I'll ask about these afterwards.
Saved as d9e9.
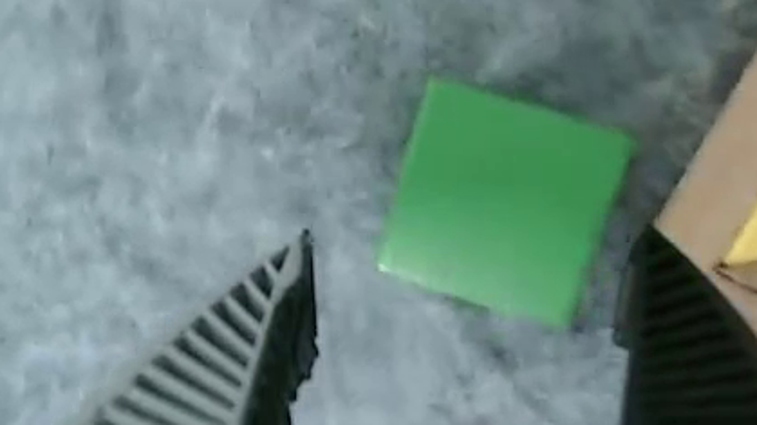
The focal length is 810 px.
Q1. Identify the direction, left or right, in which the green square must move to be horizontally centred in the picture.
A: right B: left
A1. B

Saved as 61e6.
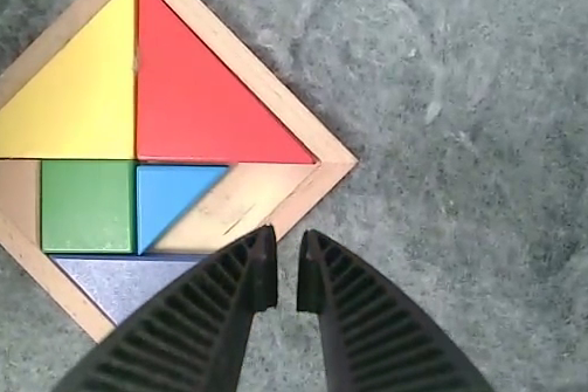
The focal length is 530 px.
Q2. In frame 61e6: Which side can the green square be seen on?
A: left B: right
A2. A

